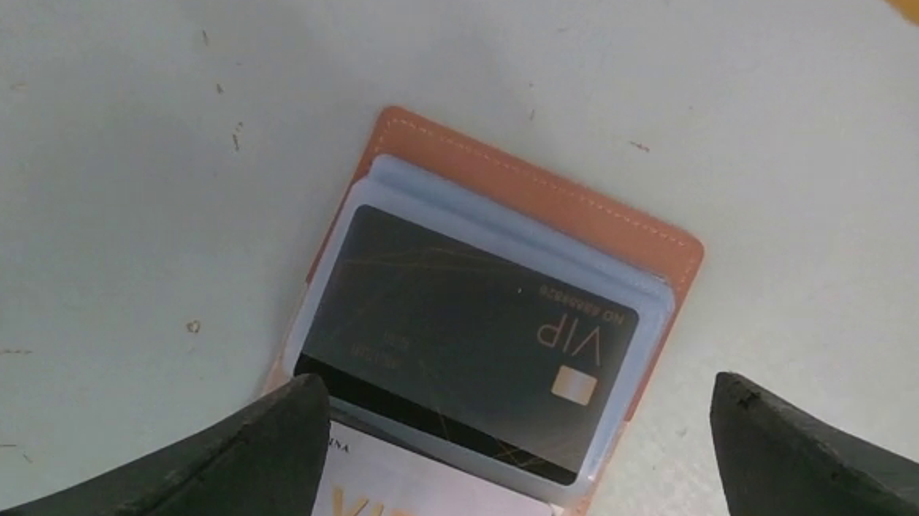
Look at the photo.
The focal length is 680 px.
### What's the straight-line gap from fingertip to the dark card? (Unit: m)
0.046 m

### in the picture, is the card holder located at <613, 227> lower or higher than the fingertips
higher

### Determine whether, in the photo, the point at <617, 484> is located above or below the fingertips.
below

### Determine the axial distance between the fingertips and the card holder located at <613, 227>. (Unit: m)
0.064 m

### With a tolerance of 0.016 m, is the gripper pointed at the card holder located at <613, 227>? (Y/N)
N

